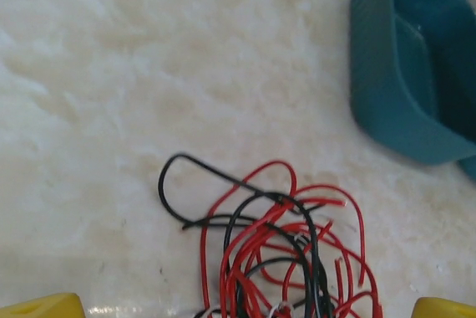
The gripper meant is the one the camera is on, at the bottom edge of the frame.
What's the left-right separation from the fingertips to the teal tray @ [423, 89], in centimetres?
22.2 cm right.
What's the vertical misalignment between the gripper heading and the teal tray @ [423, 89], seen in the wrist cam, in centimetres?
0.8 cm up.
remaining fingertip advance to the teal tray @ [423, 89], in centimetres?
~35.8 cm.
